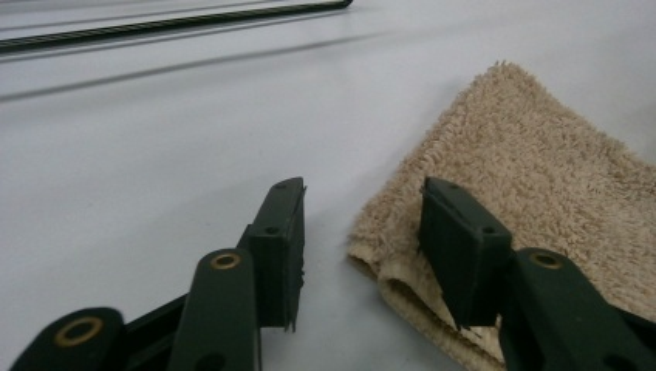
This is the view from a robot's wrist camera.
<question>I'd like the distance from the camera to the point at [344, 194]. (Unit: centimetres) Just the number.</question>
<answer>13.4</answer>
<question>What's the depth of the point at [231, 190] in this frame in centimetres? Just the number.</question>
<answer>12.4</answer>
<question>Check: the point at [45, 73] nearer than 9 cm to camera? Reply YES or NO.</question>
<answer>NO</answer>
